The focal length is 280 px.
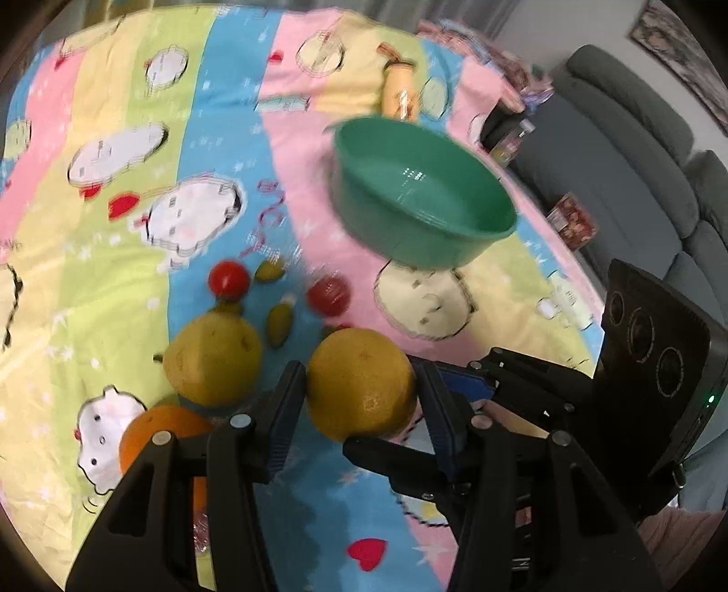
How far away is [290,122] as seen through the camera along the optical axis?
356mm

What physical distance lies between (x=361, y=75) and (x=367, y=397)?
56.1 centimetres

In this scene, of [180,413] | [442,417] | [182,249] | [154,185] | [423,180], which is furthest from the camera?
[423,180]

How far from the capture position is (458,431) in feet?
0.238

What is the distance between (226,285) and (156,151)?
0.255 m

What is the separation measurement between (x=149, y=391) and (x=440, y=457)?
0.587 feet

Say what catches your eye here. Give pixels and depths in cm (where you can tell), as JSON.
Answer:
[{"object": "colourful cartoon tablecloth", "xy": [113, 250]}, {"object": "yellow bottle", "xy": [400, 93], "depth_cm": 42.0}, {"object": "green bowl", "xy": [421, 214], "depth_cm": 19.5}, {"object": "large yellow citrus fruit", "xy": [361, 382], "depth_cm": 10.5}, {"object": "grey sofa", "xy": [637, 150]}, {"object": "yellow-green pear", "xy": [211, 359], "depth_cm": 12.6}]

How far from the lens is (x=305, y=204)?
27.3cm

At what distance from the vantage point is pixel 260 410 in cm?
8.3

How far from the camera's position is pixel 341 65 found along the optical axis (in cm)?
38.5

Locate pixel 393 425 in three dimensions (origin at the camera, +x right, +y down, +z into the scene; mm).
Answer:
(12, 52, 105)

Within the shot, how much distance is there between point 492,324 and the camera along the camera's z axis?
265mm

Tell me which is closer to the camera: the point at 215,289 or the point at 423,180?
the point at 215,289

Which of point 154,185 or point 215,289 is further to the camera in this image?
point 154,185

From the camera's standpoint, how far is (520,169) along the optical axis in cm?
64.9

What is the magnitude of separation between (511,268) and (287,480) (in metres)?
0.351

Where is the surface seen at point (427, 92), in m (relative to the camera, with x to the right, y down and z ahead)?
(0.143, -0.470, 0.502)

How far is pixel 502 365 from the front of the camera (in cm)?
15.7
